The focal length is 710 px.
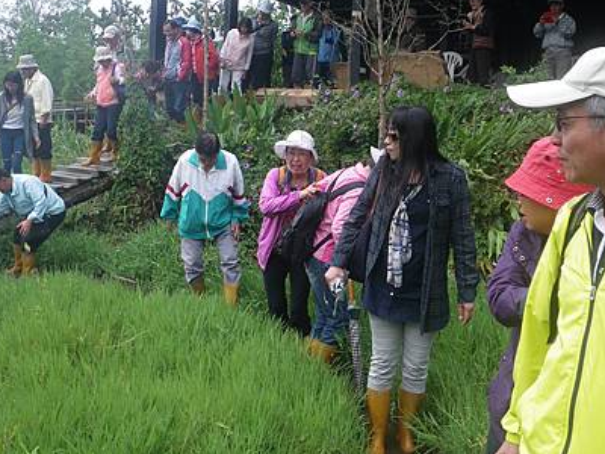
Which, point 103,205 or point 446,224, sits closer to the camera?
point 446,224

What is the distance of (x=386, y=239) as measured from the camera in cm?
344

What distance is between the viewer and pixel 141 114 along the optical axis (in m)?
9.08

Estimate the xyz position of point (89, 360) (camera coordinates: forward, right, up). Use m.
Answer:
(4.04, -1.20, -0.75)

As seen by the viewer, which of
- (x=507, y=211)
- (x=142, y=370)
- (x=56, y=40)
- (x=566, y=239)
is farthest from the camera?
(x=56, y=40)

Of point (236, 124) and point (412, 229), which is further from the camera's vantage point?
point (236, 124)

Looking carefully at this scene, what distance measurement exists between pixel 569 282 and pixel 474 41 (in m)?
8.84

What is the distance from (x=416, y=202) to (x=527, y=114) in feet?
15.1

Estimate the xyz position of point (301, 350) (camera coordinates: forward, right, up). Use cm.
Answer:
(434, 0, -75)

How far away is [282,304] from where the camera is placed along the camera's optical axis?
198 inches

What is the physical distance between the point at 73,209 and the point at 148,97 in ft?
6.03

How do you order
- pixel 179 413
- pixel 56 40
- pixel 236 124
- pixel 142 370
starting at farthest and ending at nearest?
1. pixel 56 40
2. pixel 236 124
3. pixel 142 370
4. pixel 179 413

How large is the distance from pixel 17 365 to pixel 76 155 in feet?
30.9

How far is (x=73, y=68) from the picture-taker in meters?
19.9

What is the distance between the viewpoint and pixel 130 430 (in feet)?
9.65

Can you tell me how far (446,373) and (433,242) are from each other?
1.04 m

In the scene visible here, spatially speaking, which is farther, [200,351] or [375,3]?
[375,3]

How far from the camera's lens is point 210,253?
23.3 ft

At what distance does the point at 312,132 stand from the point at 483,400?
16.3ft

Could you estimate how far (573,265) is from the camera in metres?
1.61

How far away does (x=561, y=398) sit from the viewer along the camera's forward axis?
1.57 metres

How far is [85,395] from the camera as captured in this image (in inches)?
131

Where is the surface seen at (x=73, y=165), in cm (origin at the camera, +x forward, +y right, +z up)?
(979, -313, 84)
